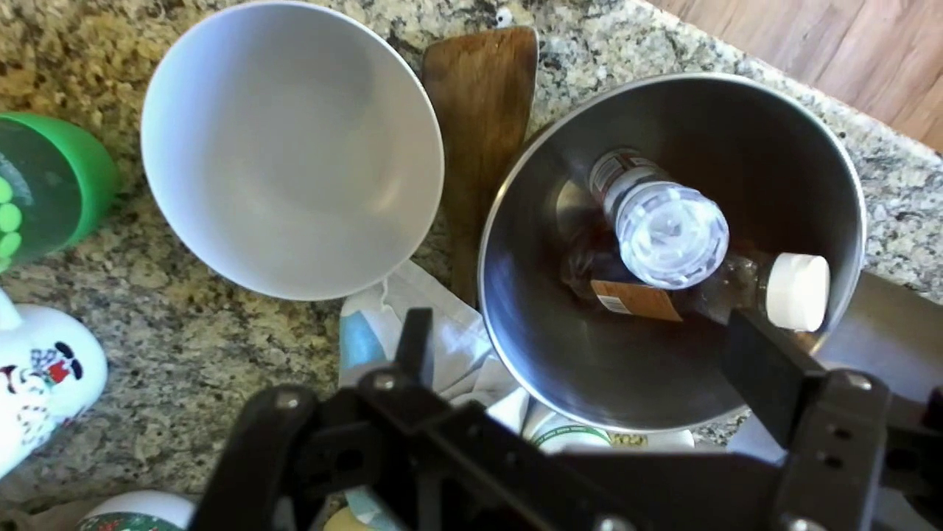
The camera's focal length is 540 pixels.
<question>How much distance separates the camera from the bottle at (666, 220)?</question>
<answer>26.7 centimetres</answer>
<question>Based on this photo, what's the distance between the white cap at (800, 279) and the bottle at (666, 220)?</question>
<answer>7.5 centimetres</answer>
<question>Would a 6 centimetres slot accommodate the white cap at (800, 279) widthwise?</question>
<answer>yes</answer>
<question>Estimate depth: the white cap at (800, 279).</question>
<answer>27.2 centimetres</answer>
